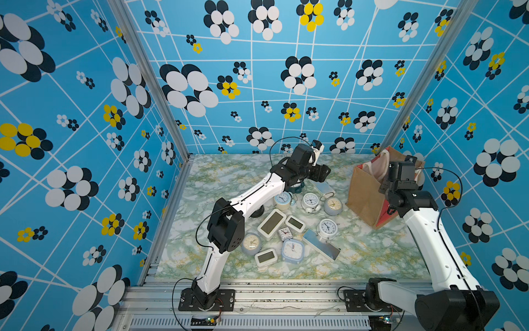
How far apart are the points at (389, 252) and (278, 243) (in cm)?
47.6
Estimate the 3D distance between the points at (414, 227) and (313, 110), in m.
0.731
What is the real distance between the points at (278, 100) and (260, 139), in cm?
26.7
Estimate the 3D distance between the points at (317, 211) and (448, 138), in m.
0.597
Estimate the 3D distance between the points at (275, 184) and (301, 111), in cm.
59.4
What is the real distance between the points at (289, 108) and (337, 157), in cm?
43.0
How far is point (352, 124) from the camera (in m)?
1.100
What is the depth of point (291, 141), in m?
1.200
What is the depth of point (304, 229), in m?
0.917
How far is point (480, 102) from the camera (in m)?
0.671
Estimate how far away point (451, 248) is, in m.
0.432
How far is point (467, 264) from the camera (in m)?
0.715
